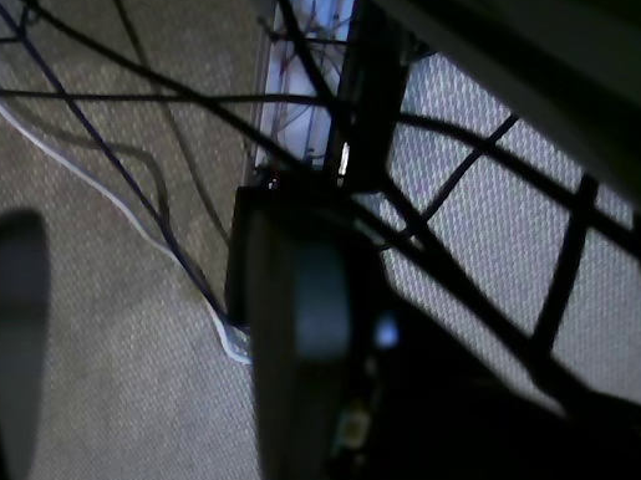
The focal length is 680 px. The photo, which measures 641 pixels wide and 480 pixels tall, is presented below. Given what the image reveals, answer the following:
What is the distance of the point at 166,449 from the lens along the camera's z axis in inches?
34.52

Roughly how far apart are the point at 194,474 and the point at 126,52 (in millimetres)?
576

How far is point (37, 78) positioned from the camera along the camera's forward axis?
2.052ft

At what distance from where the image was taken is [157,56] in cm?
63.9

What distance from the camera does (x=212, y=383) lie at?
2.766ft

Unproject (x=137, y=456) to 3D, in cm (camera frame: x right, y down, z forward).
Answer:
(-24.6, 29.5, 87.4)

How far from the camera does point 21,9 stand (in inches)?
23.33

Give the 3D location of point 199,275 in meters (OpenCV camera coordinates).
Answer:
(-0.139, 0.041, 0.768)

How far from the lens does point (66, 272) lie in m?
0.728

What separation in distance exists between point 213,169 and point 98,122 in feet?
0.422

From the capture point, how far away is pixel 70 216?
0.698 metres

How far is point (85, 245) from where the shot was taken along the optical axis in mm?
717

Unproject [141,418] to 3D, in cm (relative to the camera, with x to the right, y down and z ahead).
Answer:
(-23.2, 23.3, 84.4)

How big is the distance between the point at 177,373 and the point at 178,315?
8.9 cm

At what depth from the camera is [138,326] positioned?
780 millimetres

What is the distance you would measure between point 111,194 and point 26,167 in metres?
0.093
